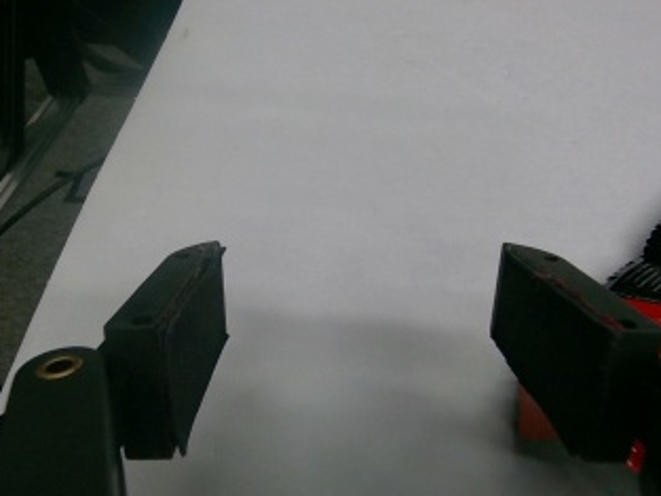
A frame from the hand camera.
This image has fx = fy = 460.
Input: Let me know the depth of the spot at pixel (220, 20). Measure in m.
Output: 0.227 meters
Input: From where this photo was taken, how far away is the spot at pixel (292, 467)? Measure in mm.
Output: 102 millimeters
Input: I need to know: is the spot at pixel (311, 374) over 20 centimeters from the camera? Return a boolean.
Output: False
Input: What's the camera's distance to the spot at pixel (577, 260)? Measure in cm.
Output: 14.7 centimeters
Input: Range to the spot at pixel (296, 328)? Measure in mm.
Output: 124 millimeters
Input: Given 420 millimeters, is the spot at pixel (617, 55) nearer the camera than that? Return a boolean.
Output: True
